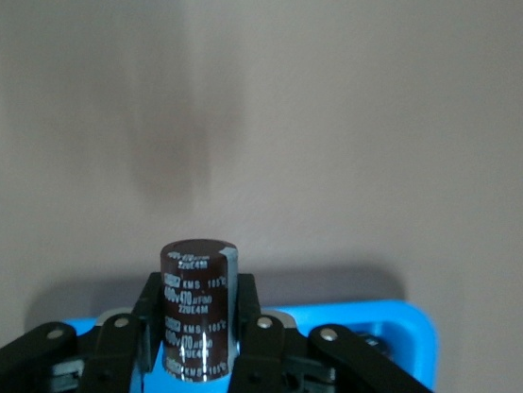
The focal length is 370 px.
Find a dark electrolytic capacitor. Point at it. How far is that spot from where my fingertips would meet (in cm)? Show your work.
Where the fingertips would meet: pixel (200, 308), depth ≈ 16.4 cm
Dark electrolytic capacitor: pixel (198, 267), depth ≈ 12.8 cm
Ahead = object depth − fingertip depth = 12.8 − 16.4 = -3.6 cm
Right of the fingertips ≈ 0.2 cm
Down from the fingertips ≈ -2.8 cm
Straight-line distance = √(ahead² + right² + down²) = √((-3.6)² + 0.2² + (-2.8)²) = 4.6 cm
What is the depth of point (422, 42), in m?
0.231
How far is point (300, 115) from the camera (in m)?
0.232
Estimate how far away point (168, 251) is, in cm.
13.7
